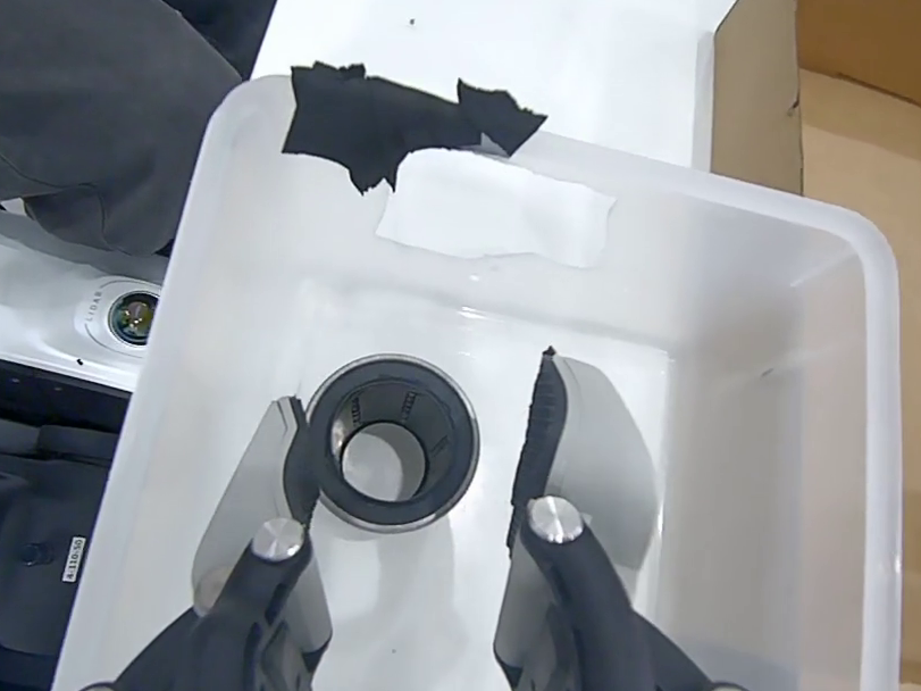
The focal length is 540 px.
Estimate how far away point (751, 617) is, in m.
0.170
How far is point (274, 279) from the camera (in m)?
0.229
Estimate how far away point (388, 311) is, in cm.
23.2
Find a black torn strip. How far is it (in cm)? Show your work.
Position in the image: (356, 121)
Endpoints: (293, 116), (513, 153)
Apparent span = √((513 - 293)² + (153 - 116)²) = 223 px
Physical span ≈ 6.1 cm
Depth = focal length × physical span / apparent span = 540 × 6.1 / 223 = 14.8 cm
